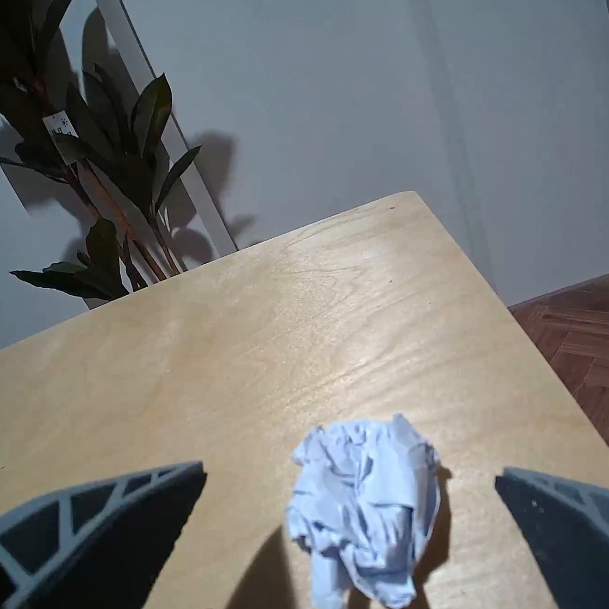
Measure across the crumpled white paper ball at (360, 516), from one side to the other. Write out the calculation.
Physical size ≈ 3.9 cm
Edges: (286, 527), (439, 506)
Apparent size = √((439 − 286)² + (527 − 506)²) = 154 px
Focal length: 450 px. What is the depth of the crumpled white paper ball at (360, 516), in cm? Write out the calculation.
Depth = focal length × physical size / apparent size = 450 × 3.9 / 154 = 11.4 cm
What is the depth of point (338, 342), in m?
0.221
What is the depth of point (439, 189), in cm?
148.8
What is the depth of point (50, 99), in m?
1.036
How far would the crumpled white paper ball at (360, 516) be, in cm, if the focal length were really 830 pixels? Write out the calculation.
Depth = focal length × physical size / apparent size = 830 × 3.9 / 154 = 21.0 cm
